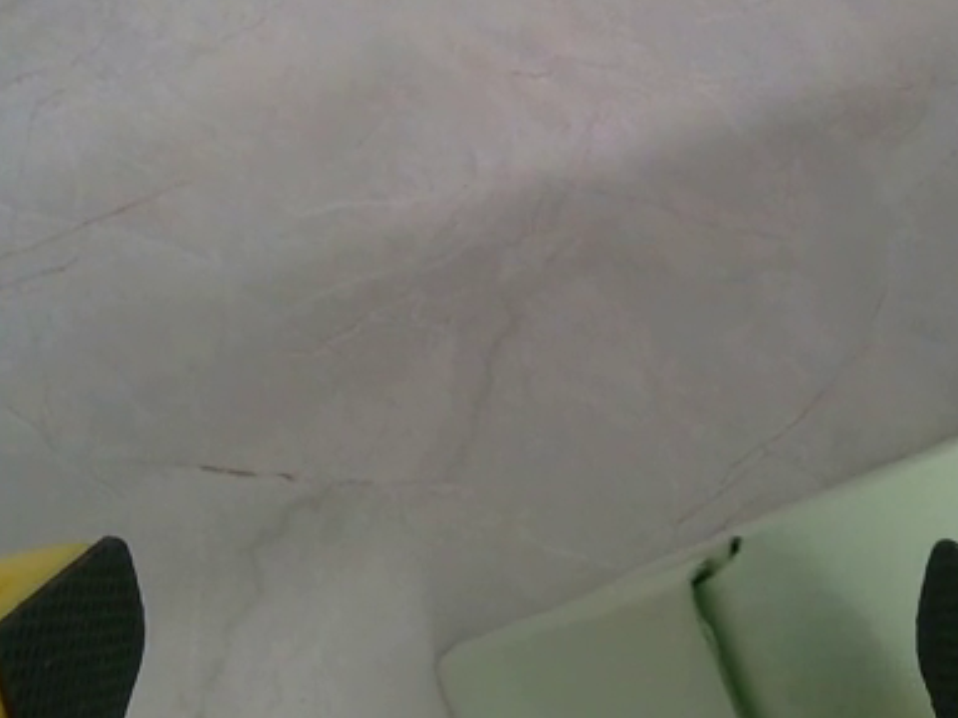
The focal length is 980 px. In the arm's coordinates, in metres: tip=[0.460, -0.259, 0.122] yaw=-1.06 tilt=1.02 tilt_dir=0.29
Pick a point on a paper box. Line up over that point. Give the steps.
Paper box: pixel (837, 624)
Spot straight below the gripper: (344, 693)
Gap right in the picture ≈ 0.031 m
Gap up in the picture ≈ -0.002 m
Picture right, in the arm's axes = (cos(yaw), sin(yaw)) = (cos(-1.06), sin(-1.06)) = (0.489, -0.872)
Picture up, in the arm's axes = (-sin(yaw), cos(yaw)) = (0.872, 0.489)
Move = gap right × picture right + gap up × picture up = 0.031 × (0.489, -0.872) + (-0.002) × (0.872, 0.489) = (0.013, -0.028) m
New position = tip + move = (0.460, -0.259) + (0.013, -0.028) = (0.473, -0.287) m
Distance to move = √(0.013² + (-0.028)²) = 0.031 m
Lined up already (within 0.02 m)? 0.031 ≥ 0.02, so no
